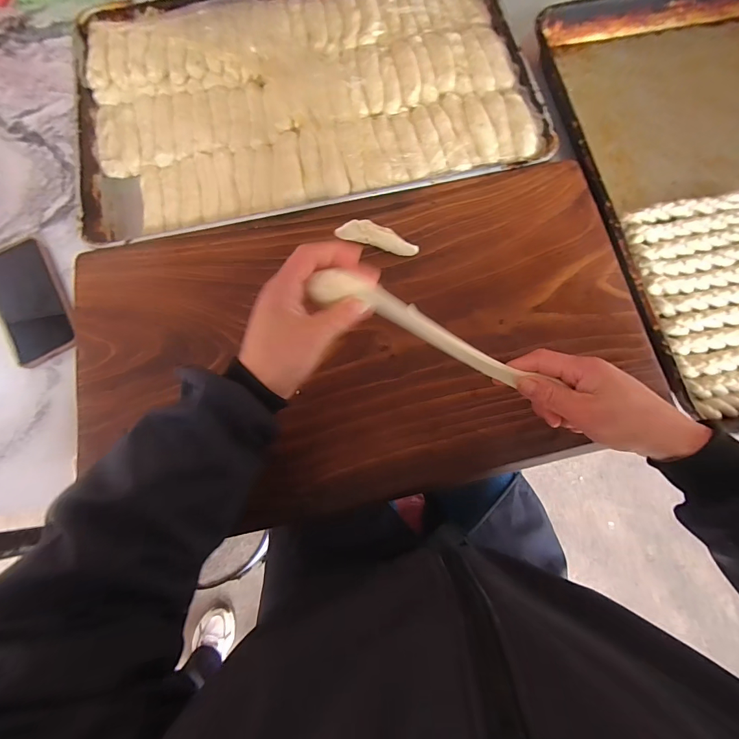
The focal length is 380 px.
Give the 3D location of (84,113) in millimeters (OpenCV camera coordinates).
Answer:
(-391, -352, 515)

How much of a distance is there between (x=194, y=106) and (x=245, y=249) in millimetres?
277

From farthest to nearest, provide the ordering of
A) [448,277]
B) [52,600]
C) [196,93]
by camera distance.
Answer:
[196,93] → [448,277] → [52,600]

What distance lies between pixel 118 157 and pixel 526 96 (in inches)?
21.90

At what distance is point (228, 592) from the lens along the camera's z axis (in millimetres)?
1094

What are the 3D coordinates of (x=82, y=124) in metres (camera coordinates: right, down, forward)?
(-0.390, -0.333, 0.510)

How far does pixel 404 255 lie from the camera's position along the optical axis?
428 millimetres

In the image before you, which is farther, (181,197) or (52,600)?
(181,197)

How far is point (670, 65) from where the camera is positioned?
1.828 ft

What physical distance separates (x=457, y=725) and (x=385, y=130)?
1.849ft

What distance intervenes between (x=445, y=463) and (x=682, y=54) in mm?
711

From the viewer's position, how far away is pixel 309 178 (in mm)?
477

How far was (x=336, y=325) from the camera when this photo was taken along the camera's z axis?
297mm

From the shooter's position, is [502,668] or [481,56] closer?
[502,668]

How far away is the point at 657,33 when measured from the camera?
57.1 centimetres

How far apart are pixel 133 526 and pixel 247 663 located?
0.382ft

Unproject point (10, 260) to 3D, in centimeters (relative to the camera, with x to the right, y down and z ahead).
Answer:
(-53.2, -16.1, 55.7)

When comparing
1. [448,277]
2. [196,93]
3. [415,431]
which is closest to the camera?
[415,431]

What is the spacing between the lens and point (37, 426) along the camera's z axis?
0.448m

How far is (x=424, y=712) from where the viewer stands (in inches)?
6.27

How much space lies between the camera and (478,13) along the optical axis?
555 millimetres

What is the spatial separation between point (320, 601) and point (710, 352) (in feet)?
1.608

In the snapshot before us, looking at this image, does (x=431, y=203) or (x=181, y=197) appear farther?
(x=181, y=197)
